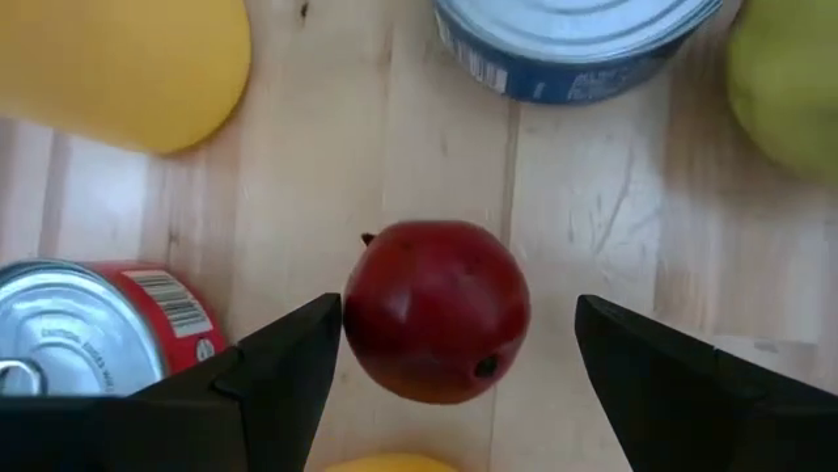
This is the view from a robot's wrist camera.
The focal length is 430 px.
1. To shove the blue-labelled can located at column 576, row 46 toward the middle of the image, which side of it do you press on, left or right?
right
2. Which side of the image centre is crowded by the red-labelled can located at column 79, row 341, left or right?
left
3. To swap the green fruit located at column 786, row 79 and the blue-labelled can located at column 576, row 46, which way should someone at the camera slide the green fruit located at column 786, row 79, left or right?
left
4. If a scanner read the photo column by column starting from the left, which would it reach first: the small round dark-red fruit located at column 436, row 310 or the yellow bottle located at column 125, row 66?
the yellow bottle
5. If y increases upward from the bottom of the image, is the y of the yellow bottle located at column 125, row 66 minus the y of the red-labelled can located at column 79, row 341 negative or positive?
positive
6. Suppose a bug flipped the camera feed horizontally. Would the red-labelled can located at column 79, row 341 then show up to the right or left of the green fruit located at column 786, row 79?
right
